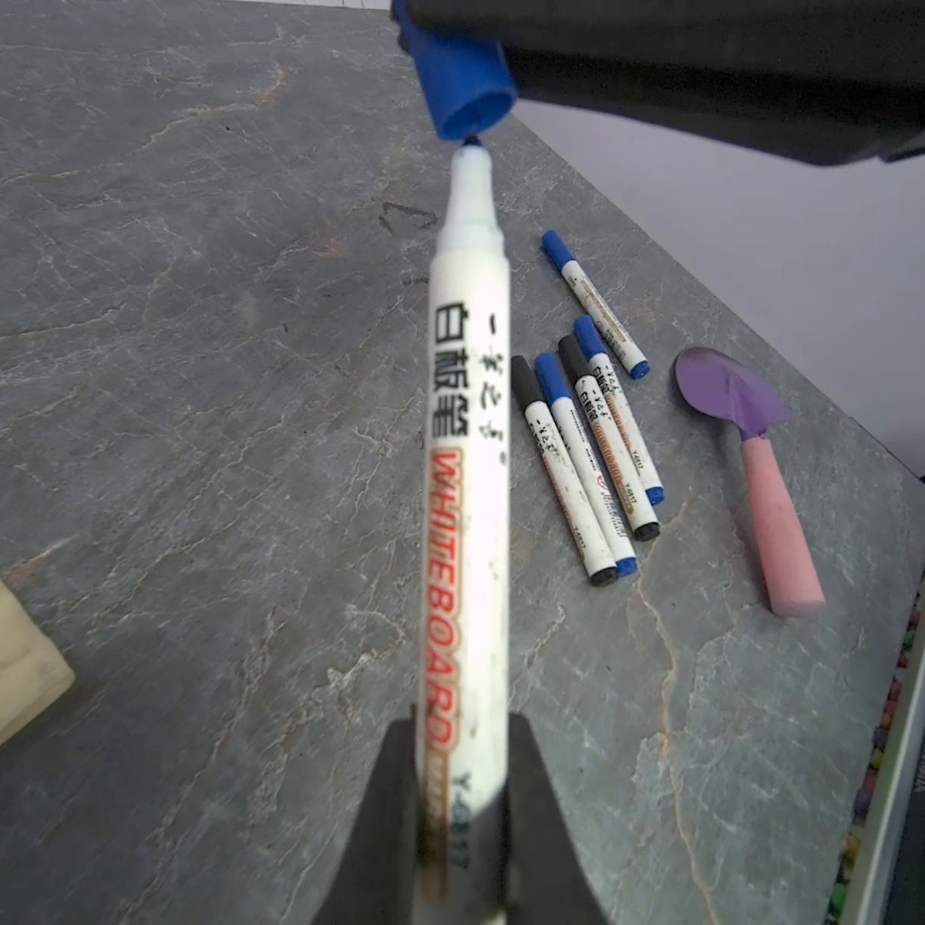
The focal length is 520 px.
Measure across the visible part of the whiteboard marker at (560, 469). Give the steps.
True span ~ 13.9 cm
Opposite edges: (514, 356), (607, 584)
Span in the image = sqrt((607 - 514)**2 + (584 - 356)**2) = 246 px
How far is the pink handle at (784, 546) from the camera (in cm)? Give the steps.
True span ~ 10.1 cm
Opposite edges: (761, 437), (800, 616)
Span in the image = sqrt((800 - 761)**2 + (616 - 437)**2) = 183 px
Distance from the camera = focal length * true span / span in the image = 520 * 10.1 / 183 = 28.7 cm
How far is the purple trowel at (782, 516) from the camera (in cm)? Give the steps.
True span ~ 18.5 cm
Opposite edges: (712, 350), (821, 607)
Span in the image = sqrt((821 - 712)**2 + (607 - 350)**2) = 279 px
Distance from the camera = focal length * true span / span in the image = 520 * 18.5 / 279 = 34.5 cm
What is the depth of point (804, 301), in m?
0.459
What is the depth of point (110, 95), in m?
0.345
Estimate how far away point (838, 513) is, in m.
0.361
